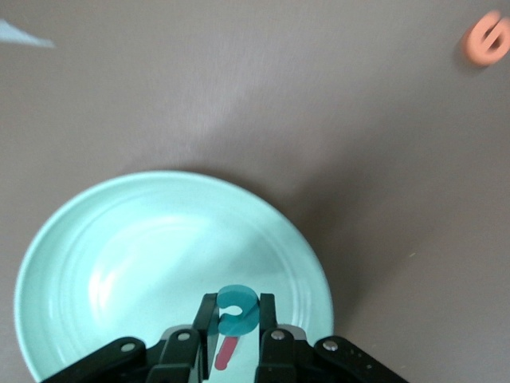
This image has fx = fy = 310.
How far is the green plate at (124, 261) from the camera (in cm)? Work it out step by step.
Actual span: about 17.9 cm
Edges: (16, 286), (308, 246)
Span in pixels = sqrt((308 - 16)^2 + (286 - 246)^2) = 295 px
Depth = focal length * actual span / span in pixels = 310 * 17.9 / 295 = 18.8 cm
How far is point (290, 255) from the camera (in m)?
0.19
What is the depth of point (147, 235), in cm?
20.2
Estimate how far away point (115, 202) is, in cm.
18.9
